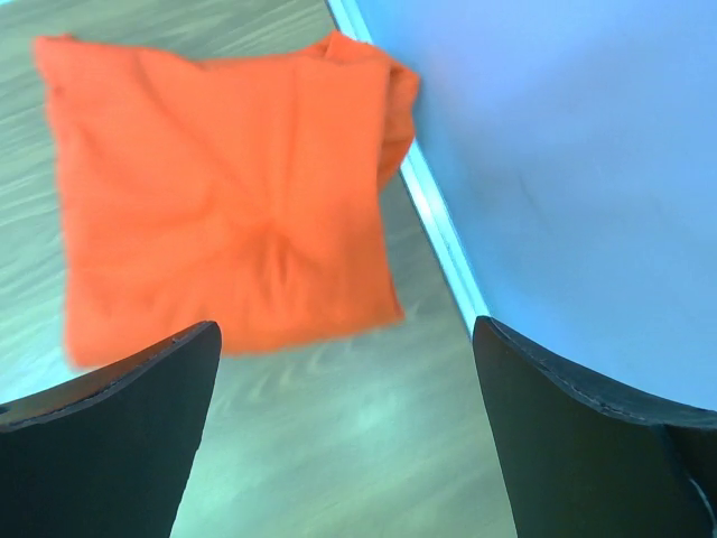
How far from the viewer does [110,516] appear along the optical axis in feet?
0.279

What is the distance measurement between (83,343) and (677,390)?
32.1 cm

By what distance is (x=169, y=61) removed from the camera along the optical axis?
27.2 cm

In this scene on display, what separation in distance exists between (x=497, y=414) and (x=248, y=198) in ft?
0.704

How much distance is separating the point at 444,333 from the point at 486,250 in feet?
0.237

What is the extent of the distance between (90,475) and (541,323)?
0.234m

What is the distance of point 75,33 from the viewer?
275 millimetres

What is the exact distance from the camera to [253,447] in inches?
11.78

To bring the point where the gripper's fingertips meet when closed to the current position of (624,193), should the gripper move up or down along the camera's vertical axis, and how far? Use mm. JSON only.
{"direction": "up", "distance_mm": 48}

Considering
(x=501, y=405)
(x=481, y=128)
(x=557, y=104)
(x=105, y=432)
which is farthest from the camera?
(x=481, y=128)

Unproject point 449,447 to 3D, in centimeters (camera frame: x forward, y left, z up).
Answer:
(32.2, -6.5, -12.8)

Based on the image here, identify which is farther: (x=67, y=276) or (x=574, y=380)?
(x=67, y=276)

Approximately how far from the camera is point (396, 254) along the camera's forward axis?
1.026 feet

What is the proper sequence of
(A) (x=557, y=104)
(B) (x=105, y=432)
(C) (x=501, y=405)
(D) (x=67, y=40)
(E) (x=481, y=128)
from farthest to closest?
(D) (x=67, y=40) > (E) (x=481, y=128) > (A) (x=557, y=104) > (C) (x=501, y=405) > (B) (x=105, y=432)

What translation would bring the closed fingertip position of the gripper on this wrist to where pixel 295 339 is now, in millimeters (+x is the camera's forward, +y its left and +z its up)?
(145, 38, -25)

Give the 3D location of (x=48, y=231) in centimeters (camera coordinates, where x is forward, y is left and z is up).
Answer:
(27.5, 19.6, 2.6)

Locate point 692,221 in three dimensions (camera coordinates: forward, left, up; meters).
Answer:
(0.137, -0.104, 0.016)

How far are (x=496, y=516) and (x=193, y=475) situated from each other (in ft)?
0.729

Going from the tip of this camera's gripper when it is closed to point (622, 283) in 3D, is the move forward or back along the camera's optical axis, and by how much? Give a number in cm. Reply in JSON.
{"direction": "forward", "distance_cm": 3.1}

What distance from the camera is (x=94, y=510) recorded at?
80 mm

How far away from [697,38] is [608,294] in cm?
10.6

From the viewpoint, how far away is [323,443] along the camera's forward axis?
307 mm

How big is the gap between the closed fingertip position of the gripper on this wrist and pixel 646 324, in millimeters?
124

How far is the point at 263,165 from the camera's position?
0.285 metres

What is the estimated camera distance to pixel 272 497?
302 millimetres

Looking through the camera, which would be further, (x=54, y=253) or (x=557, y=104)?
(x=54, y=253)

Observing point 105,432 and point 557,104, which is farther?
point 557,104
